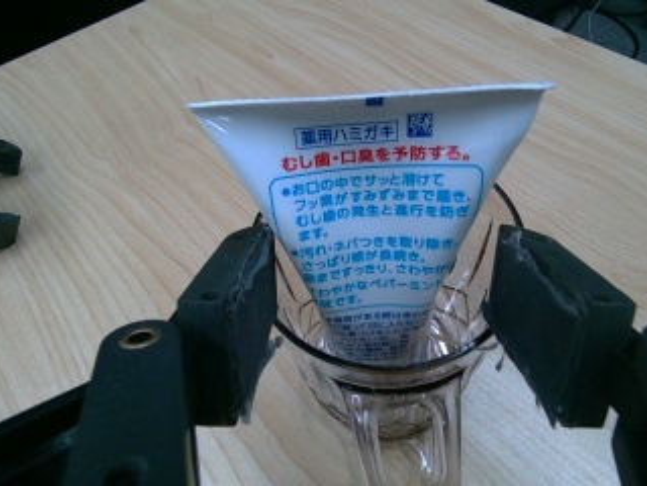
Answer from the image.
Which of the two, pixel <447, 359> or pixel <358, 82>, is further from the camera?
pixel <358, 82>
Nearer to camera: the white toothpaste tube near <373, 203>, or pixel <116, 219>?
the white toothpaste tube near <373, 203>
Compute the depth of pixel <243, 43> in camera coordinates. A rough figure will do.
37 cm
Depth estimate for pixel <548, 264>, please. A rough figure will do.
8 cm
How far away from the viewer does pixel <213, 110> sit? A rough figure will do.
7 cm
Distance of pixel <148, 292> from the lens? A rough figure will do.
24 cm
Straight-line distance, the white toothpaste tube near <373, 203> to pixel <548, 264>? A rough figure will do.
4 cm
